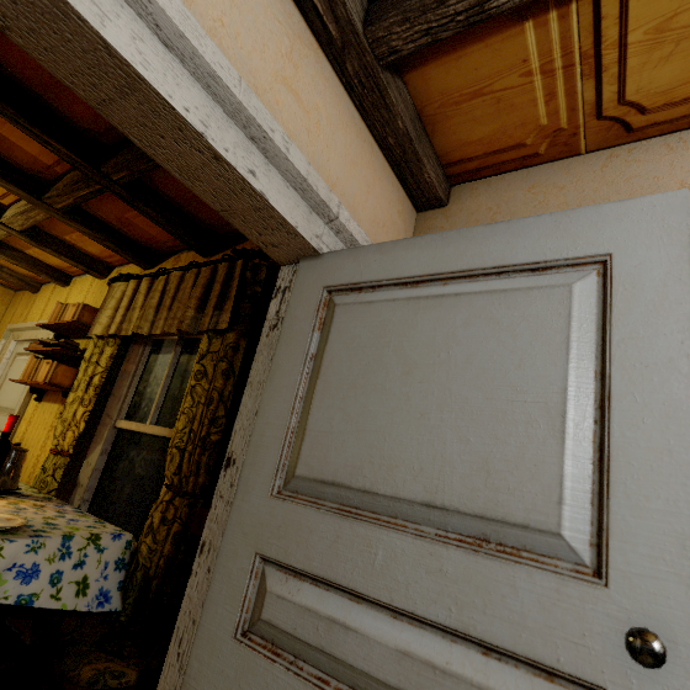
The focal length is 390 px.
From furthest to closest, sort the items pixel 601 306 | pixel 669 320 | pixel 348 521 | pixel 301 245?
1. pixel 301 245
2. pixel 348 521
3. pixel 601 306
4. pixel 669 320

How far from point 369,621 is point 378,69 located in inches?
68.7

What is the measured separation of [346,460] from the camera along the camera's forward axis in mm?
1049

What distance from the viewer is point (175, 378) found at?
2.84 meters

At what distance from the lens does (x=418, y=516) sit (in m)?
0.90

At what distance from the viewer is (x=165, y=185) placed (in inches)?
103

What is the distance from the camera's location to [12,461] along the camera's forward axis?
2.51 metres

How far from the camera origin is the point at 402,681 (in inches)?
30.5

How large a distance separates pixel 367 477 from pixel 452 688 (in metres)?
0.45

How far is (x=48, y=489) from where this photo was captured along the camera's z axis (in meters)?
2.76

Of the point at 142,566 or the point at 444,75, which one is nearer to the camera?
the point at 444,75

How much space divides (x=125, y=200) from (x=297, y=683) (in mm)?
2799

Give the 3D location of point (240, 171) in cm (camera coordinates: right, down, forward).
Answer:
(-29, -48, 114)

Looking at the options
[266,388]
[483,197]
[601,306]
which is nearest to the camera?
[601,306]

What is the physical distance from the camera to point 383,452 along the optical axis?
100 cm

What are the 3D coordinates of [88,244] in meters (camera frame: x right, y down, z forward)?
(-2.34, -0.91, 3.69)

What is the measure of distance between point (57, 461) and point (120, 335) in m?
1.00

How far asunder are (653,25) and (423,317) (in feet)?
4.01

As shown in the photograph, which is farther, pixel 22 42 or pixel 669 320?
pixel 22 42

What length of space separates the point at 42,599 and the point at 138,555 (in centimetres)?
40

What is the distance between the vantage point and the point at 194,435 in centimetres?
218

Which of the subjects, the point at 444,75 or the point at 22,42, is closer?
the point at 22,42

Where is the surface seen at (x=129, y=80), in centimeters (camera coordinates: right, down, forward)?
(-49, -60, 93)
